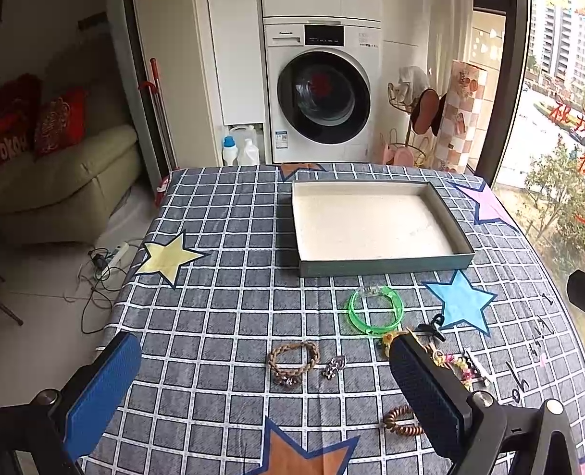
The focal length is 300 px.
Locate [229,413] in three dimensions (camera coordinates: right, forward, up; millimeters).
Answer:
(-66, 283, -195)

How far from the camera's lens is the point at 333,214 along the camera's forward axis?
0.54 meters

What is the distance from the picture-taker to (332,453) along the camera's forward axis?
25.0 cm

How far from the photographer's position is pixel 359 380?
31.5 cm

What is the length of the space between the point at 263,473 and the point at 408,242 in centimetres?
40.8

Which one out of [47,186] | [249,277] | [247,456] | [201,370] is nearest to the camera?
[247,456]

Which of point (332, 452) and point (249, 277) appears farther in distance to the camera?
point (249, 277)

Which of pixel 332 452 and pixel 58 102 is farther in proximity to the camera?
pixel 58 102

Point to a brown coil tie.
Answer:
[400, 420]

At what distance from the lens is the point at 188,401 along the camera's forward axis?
289 millimetres

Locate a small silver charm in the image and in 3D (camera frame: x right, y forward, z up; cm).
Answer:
(332, 366), at (5.0, 32.7, -15.1)

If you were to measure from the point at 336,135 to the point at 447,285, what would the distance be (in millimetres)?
1209

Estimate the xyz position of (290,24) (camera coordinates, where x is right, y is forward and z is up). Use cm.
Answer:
(1.7, 118.3, 104.7)

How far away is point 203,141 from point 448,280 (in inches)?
47.70

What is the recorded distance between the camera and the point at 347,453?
0.25m

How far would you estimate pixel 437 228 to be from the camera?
20.04 inches

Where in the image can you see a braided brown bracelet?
(292, 358)

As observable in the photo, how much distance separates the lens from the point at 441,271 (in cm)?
43.8

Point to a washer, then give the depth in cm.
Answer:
[322,94], 136.4 cm

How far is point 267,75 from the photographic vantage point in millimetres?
1390

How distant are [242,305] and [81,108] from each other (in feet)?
5.13

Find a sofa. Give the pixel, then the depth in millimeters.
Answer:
(58,180), 906 millimeters

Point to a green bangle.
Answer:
(375, 310)
